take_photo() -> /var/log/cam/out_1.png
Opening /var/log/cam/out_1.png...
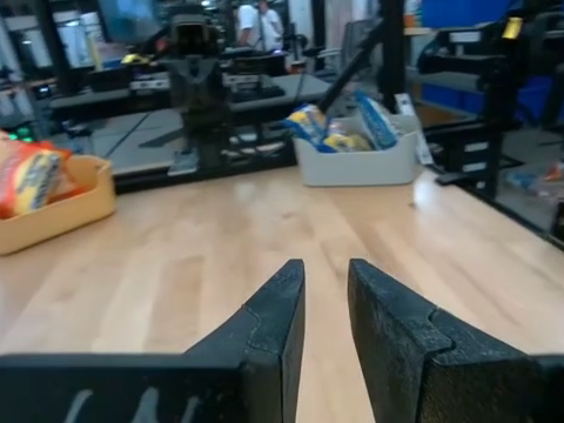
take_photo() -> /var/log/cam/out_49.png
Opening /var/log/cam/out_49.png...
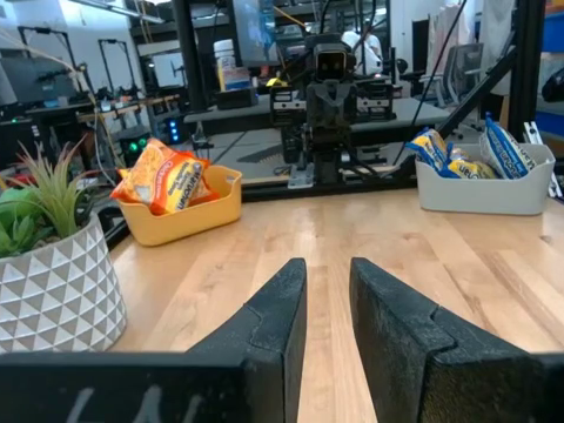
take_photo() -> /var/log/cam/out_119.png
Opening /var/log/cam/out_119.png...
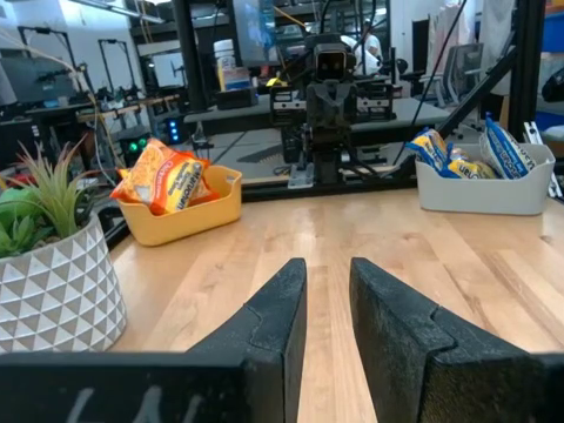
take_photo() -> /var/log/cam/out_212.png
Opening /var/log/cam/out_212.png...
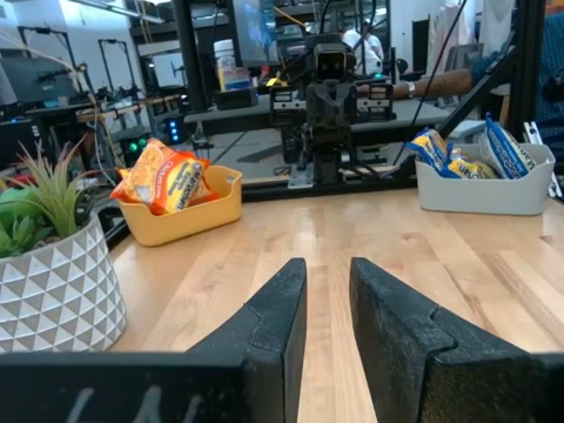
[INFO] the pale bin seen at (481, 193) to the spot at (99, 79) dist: 5456 millimeters.
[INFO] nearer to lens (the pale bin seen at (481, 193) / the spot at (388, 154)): The pale bin seen at (481, 193).
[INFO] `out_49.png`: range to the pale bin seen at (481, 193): 559 millimeters.
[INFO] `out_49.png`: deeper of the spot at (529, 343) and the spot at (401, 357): The spot at (529, 343).
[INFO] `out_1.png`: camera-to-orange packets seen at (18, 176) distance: 540 millimeters.
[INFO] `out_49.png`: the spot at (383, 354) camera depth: 77 millimeters.
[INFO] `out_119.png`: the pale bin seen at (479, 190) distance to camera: 559 millimeters.
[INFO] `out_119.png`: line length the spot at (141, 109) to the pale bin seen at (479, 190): 5452 millimeters.
